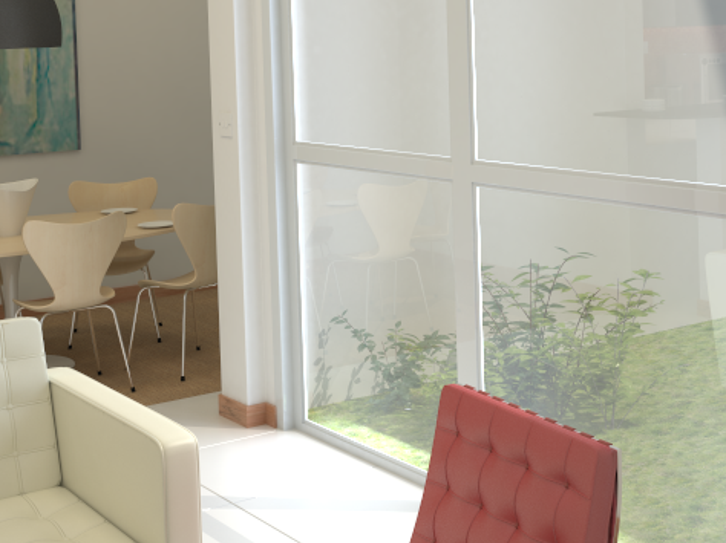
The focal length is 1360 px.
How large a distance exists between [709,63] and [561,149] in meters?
0.73

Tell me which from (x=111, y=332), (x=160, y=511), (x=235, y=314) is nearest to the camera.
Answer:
(x=160, y=511)

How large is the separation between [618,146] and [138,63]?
546cm

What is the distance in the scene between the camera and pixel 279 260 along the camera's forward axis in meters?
6.03

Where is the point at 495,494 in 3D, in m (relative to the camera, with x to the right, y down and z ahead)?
(0.32, 0.53, 3.36)

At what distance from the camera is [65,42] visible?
28.6 ft

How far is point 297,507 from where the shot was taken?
5210 millimetres

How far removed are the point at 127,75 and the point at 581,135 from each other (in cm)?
528

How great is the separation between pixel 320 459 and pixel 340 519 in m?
0.69

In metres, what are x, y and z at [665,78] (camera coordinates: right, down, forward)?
(0.90, -0.57, 3.95)

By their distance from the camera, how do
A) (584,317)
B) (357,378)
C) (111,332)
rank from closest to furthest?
1. (584,317)
2. (357,378)
3. (111,332)

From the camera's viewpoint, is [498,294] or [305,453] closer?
[498,294]

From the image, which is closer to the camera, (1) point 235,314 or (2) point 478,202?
(2) point 478,202

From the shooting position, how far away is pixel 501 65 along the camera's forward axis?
15.1ft

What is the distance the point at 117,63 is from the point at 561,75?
5.18 m

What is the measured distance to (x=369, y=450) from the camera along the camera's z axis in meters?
5.67

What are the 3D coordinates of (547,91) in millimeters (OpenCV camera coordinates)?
(607, -591, 4419)

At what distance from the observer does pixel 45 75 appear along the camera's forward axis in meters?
8.69

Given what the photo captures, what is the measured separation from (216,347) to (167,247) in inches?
67.4

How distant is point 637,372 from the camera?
13.9ft

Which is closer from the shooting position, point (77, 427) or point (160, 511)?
point (160, 511)

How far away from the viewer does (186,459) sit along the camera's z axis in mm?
3566

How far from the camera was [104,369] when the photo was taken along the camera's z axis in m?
7.44
